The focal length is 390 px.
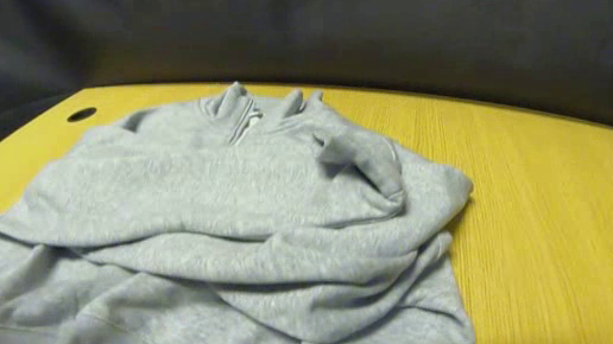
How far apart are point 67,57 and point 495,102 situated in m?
0.789

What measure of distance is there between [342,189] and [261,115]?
9.41 inches

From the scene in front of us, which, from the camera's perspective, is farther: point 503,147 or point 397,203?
point 503,147

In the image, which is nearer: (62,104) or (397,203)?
(397,203)

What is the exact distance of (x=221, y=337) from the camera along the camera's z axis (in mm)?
193

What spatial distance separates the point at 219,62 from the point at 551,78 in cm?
52.5

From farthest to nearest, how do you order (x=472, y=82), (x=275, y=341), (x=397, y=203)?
(x=472, y=82) > (x=397, y=203) > (x=275, y=341)

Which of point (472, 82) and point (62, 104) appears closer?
point (472, 82)

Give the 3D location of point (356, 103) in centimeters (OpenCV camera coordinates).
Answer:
(6.8, -10.9, 52.1)

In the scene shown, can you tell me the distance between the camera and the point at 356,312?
194 mm

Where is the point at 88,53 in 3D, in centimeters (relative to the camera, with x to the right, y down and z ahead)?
(-42.6, -27.4, 62.8)

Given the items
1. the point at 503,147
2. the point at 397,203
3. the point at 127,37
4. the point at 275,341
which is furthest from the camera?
the point at 127,37

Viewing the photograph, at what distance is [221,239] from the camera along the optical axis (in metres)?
0.231

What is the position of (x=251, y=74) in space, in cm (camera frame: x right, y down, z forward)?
(-9.2, -18.5, 61.0)

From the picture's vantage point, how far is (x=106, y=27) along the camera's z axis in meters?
0.587

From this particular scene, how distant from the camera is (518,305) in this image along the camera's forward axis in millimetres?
207

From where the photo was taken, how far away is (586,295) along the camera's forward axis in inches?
8.06

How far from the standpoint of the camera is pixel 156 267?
215mm

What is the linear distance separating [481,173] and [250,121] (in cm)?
26.8

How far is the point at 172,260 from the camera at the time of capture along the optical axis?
0.698 ft

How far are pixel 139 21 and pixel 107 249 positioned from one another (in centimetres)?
51.3

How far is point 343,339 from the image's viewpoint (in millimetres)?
192

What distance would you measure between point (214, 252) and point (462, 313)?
151 mm
